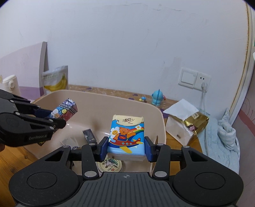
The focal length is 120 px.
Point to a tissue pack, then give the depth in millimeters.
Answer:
(126,135), 139 millimeters

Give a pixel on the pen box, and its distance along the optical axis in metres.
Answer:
(67, 110), 0.208 metres

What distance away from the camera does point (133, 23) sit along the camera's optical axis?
1.423 feet

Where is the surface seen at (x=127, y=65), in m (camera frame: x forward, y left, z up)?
(0.549, -0.005, 0.224)

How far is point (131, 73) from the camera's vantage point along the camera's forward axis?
1.856 ft

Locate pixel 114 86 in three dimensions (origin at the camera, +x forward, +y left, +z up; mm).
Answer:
(616, 61, 139)

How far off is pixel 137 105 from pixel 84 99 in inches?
5.50

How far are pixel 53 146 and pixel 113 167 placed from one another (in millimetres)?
180

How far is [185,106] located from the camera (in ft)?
1.26

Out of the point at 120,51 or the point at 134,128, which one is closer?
the point at 134,128

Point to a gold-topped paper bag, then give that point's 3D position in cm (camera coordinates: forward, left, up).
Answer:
(186,124), at (30.8, -17.1, -3.4)

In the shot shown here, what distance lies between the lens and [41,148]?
25.1 centimetres

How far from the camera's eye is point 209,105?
554 mm

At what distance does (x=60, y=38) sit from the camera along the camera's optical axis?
51.4cm

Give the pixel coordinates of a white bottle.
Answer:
[11, 83]

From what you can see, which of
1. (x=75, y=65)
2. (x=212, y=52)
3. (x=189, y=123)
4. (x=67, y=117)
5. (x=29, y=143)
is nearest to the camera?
(x=29, y=143)

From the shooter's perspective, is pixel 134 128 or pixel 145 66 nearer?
pixel 134 128

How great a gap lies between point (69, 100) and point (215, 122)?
572mm

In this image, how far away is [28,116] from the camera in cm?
12.4

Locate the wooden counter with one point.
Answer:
(14,157)

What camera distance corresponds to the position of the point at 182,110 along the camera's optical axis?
36.3 centimetres

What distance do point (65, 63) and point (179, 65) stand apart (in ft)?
2.02

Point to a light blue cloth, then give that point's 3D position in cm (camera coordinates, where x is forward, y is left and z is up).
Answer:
(223, 133), at (39.0, -42.6, -9.5)
